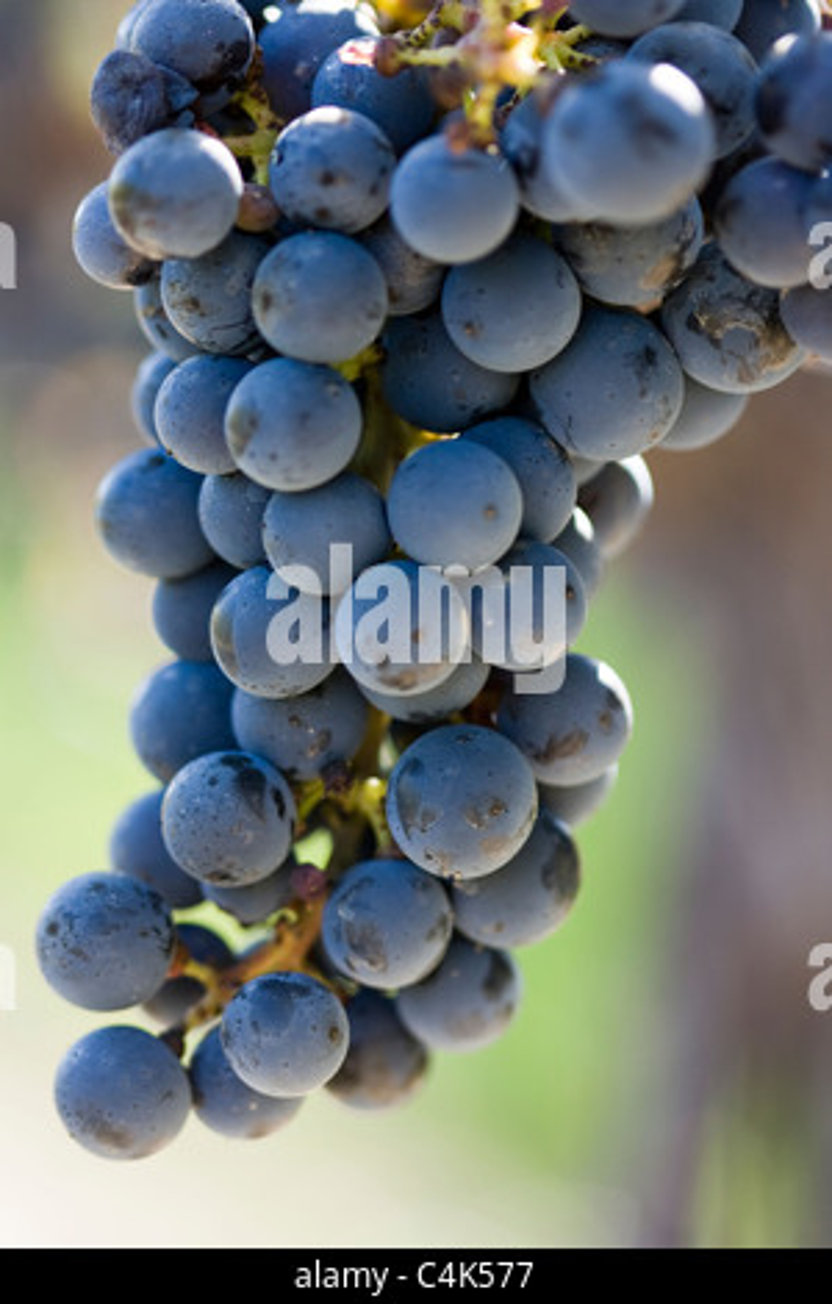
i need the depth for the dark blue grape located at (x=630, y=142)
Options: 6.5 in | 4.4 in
6.5 in
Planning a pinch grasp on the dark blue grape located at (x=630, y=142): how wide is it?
0.5 in
